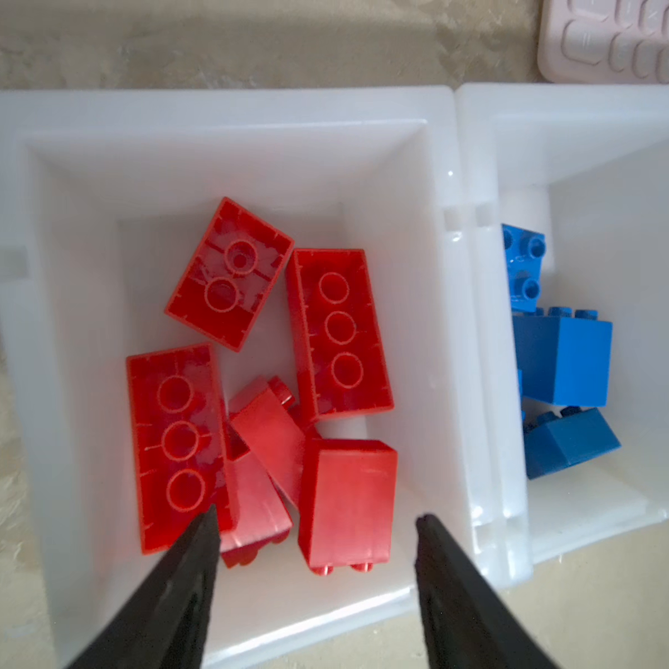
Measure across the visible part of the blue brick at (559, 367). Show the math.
True size ≈ 4.3 cm
Opposite edges: (557, 404), (563, 307)
Apparent size = √((563 - 557)² + (404 - 307)²) = 97 px
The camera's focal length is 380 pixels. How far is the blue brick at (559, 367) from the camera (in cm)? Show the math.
Distance = focal length × true size / apparent size = 380 × 4.3 / 97 = 16.8 cm
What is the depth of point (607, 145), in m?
0.149
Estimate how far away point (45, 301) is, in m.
0.086
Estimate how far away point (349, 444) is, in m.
0.140
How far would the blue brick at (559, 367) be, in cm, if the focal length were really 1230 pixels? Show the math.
Distance = focal length × true size / apparent size = 1230 × 4.3 / 97 = 54.5 cm
